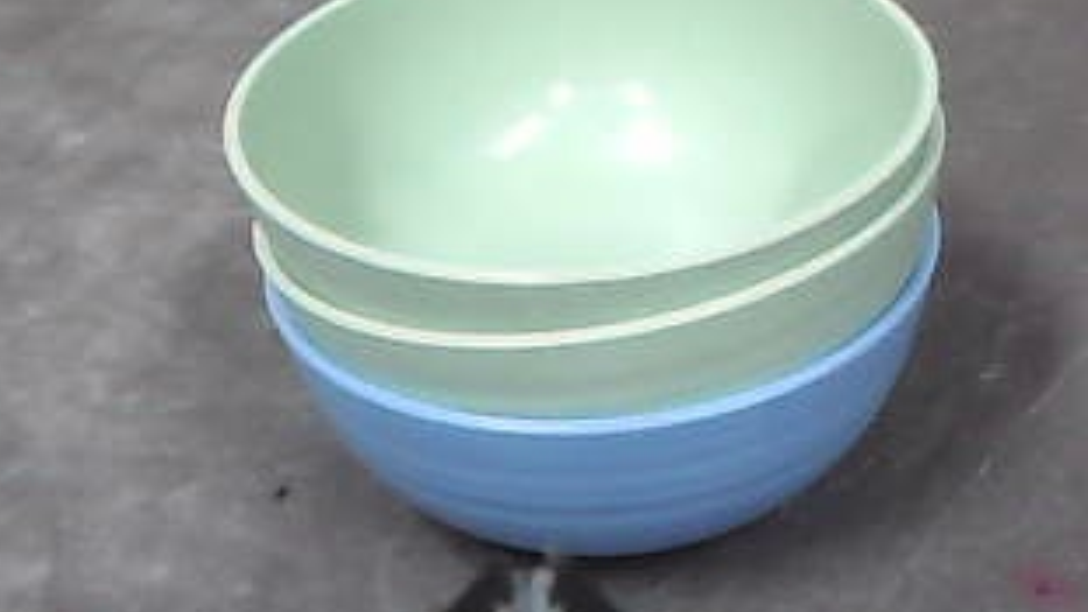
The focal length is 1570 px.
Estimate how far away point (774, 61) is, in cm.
34.0
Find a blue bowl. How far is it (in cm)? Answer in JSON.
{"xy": [662, 477], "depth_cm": 27.3}
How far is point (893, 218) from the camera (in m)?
0.272
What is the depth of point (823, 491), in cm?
32.8
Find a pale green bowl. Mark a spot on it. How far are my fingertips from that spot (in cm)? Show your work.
Where the fingertips would meet: at (530, 599), depth: about 13.4 cm
Pale green bowl: at (585, 127), depth: about 36.4 cm
Ahead = object depth - fingertip depth = 36.4 - 13.4 = 23.0 cm
Right of the fingertips: about 1.3 cm
Down from the fingertips: about -6.5 cm
Total distance = sqrt(ahead^2 + right^2 + down^2) = sqrt(23.0^2 + 1.3^2 + (-6.5)^2) = 23.9 cm
